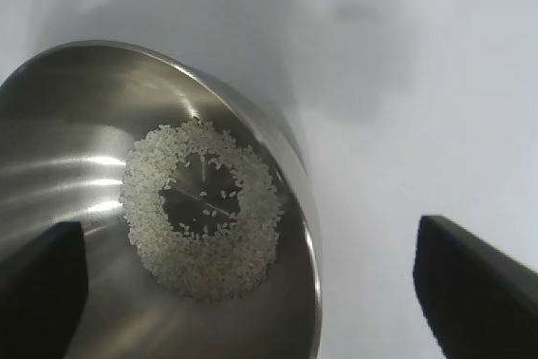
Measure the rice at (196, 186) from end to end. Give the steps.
Actual size ≈ 10.5 cm
Opposite edges: (183, 123), (221, 298)
Apparent size = √((221 − 183)² + (298 − 123)²) = 179 px
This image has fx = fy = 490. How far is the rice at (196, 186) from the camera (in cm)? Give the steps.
Distance = focal length × actual size ÷ apparent size = 490 × 10.5 ÷ 179 = 28.7 cm
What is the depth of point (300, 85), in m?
0.267
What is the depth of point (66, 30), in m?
0.325
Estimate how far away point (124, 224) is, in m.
0.309
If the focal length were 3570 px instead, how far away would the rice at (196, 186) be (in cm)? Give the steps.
Distance = focal length × actual size ÷ apparent size = 3570 × 10.5 ÷ 179 = 209.4 cm
